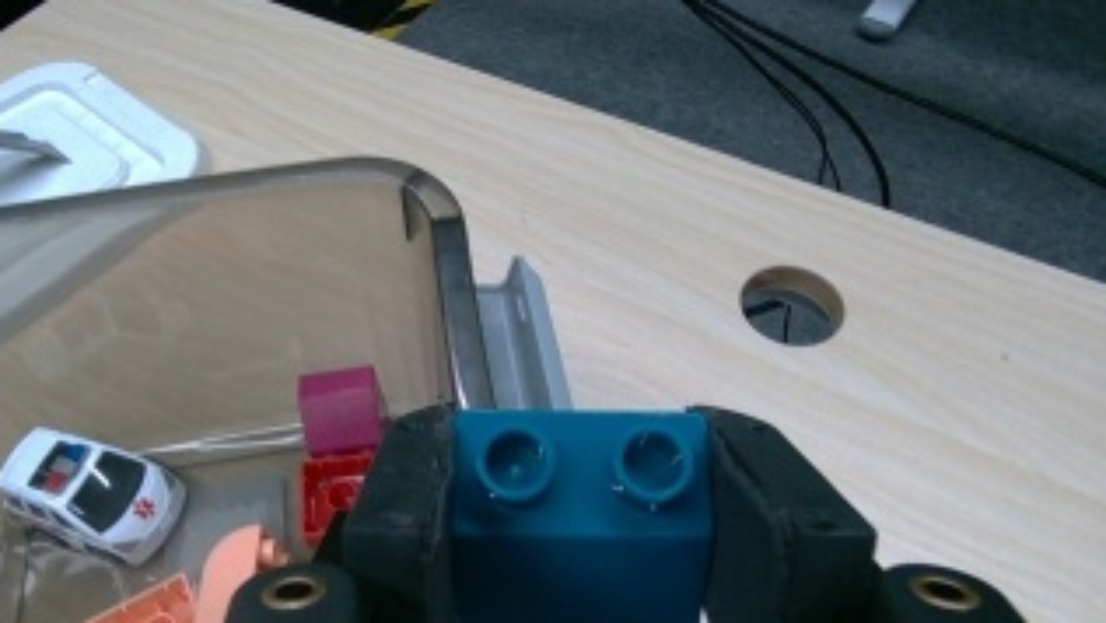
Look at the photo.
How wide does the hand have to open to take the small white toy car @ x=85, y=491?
approx. 1.6 in
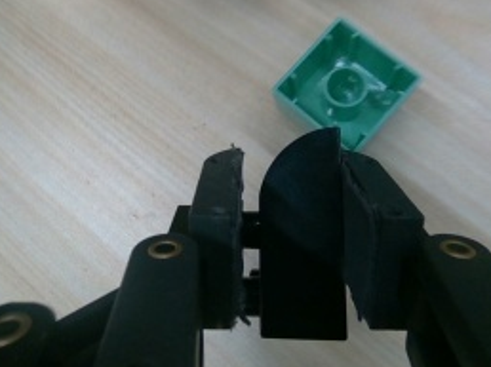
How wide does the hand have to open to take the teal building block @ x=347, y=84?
approx. 1.3 in
